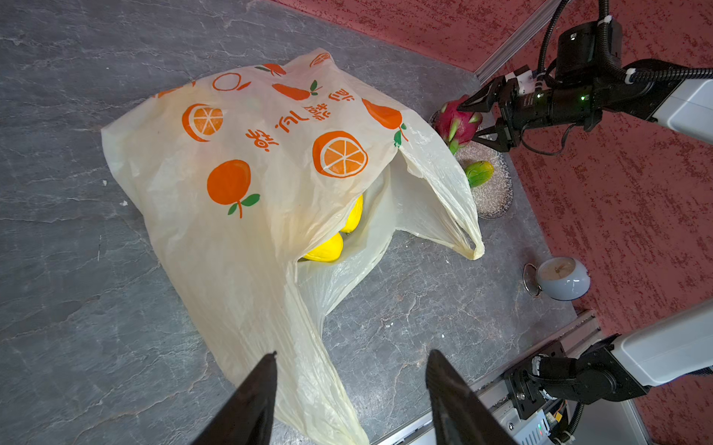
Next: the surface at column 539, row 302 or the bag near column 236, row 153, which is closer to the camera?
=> Should be the bag near column 236, row 153.
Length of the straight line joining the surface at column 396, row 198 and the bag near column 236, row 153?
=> My estimate is 25.8 centimetres.
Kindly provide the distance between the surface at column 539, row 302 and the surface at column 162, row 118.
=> Close to 73.2 centimetres.
